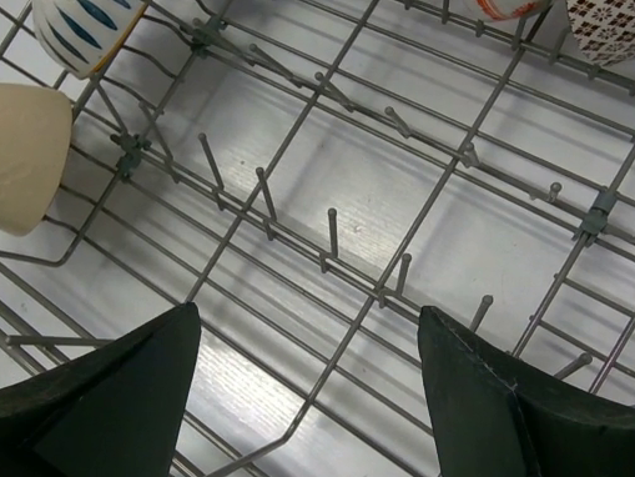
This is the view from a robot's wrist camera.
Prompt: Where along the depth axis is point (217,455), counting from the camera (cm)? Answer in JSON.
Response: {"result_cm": 33.9}

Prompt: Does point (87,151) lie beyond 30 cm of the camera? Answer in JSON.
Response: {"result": true}

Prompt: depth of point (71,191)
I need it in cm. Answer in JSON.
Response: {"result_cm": 39.8}

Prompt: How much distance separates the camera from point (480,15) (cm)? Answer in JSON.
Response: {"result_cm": 30.3}

